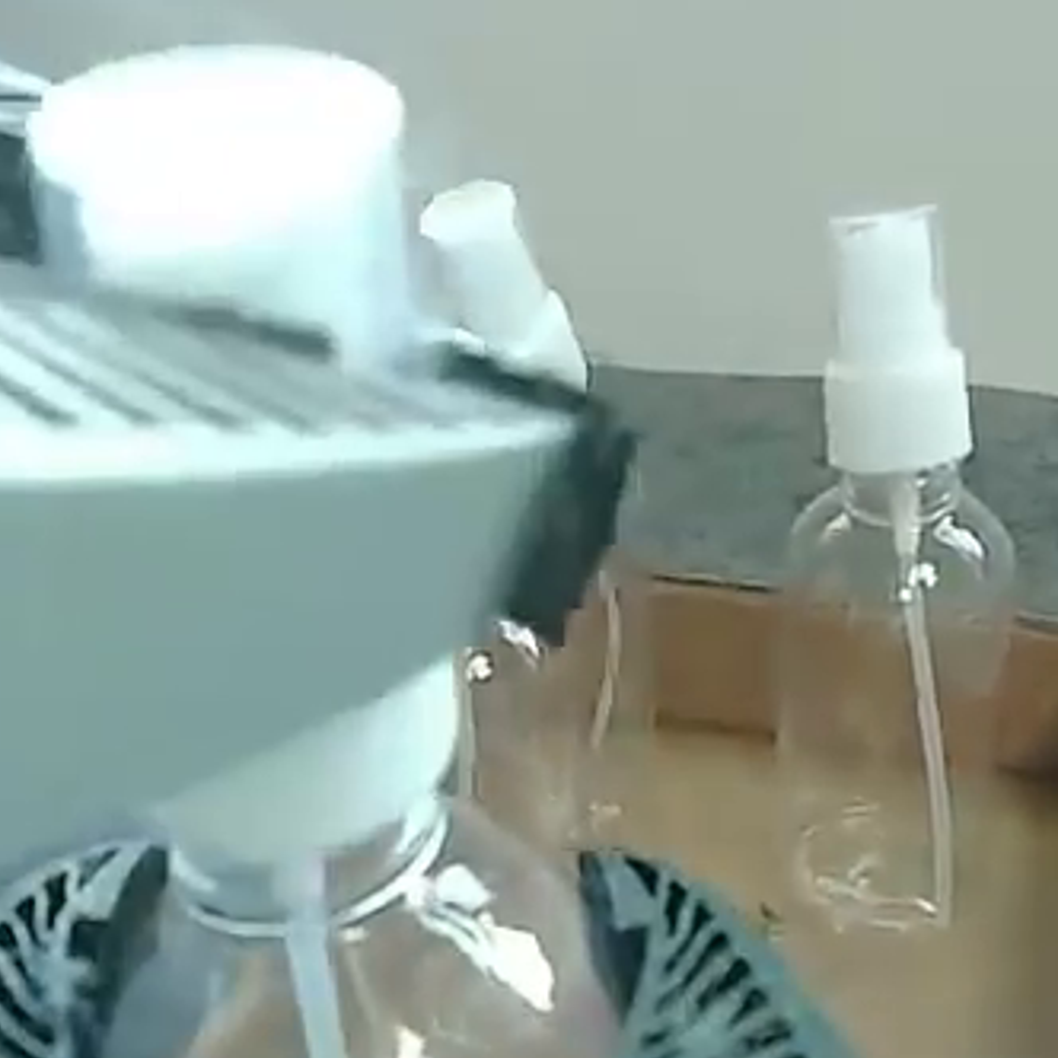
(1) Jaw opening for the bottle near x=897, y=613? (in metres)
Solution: About 0.037 metres.
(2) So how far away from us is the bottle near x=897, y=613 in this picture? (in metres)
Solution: The bottle near x=897, y=613 sits about 0.249 metres away.
